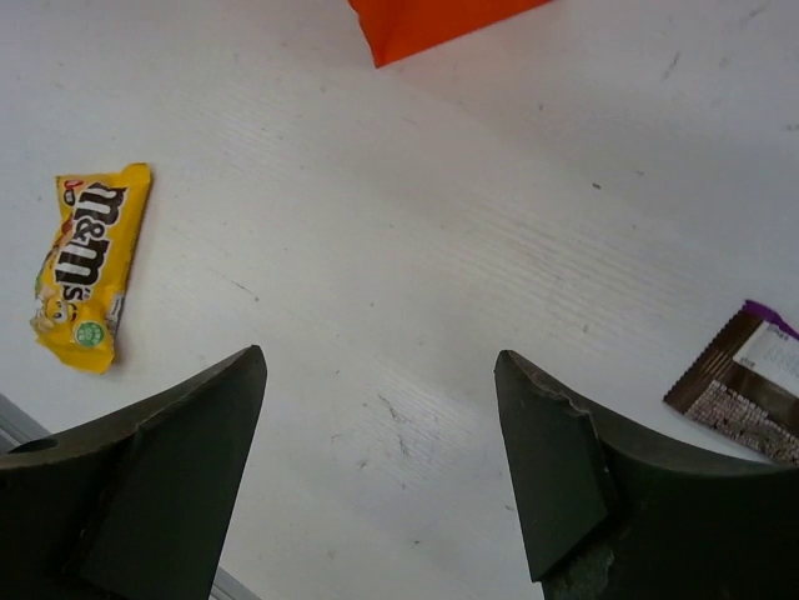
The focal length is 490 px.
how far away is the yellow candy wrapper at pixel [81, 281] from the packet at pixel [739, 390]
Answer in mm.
Looks like 363 millimetres.
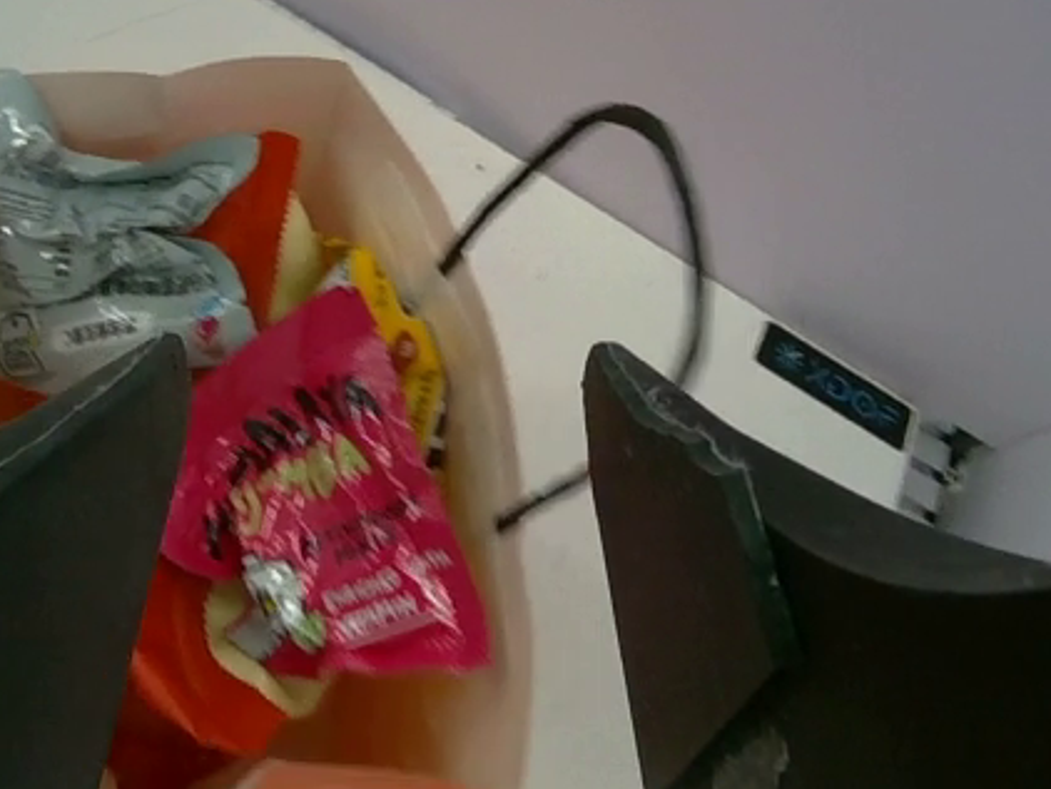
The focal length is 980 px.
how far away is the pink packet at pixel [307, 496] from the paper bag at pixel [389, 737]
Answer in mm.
Looks like 64 millimetres.
